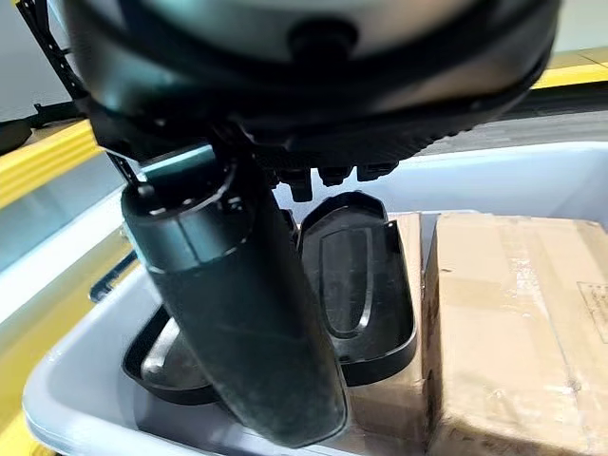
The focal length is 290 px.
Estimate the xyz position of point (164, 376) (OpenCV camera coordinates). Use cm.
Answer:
(-13.6, 13.7, 27.8)

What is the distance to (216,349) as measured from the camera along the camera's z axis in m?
0.061

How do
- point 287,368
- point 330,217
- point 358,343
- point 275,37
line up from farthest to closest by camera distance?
point 330,217 > point 358,343 > point 287,368 > point 275,37

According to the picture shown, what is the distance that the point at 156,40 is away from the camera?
0.139ft

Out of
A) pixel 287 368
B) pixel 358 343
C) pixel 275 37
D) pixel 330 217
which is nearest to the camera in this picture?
pixel 275 37

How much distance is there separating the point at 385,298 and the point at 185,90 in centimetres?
26.1

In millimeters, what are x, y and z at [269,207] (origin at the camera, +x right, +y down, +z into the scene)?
(-7, -6, 60)

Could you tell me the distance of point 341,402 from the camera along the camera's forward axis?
8.0 cm

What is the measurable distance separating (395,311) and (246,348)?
224 millimetres

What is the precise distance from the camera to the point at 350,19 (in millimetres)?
42

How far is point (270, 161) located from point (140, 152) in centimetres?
2.7

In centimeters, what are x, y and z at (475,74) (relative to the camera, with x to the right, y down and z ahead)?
(2.9, -2.8, 4.9)

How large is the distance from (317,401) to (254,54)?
0.077 m

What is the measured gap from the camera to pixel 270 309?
0.060 metres

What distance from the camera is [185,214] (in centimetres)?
4.8

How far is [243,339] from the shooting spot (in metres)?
0.061

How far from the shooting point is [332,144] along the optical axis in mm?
63

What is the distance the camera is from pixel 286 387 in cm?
6.8

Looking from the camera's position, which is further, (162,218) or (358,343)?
(358,343)

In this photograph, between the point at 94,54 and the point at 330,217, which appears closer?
the point at 94,54

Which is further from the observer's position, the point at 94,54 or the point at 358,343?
the point at 358,343

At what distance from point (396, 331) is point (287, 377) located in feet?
0.663
